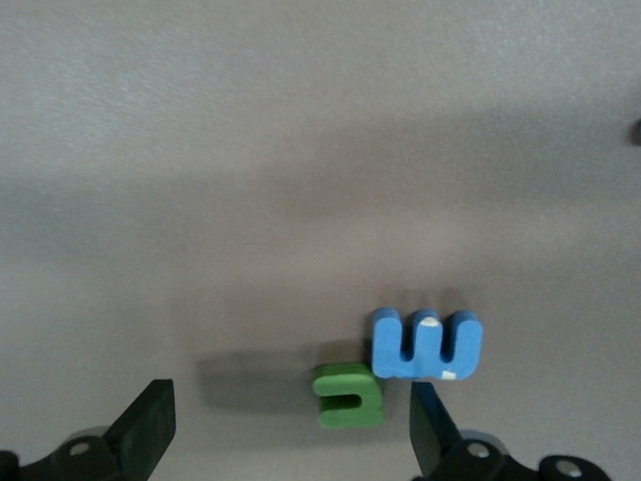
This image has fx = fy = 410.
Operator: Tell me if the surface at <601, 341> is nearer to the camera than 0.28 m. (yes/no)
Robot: Yes
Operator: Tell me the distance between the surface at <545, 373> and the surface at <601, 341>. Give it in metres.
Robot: 0.022
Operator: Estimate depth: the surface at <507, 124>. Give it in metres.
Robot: 0.127
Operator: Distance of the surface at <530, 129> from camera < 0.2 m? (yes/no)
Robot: Yes
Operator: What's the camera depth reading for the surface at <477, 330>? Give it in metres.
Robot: 0.139
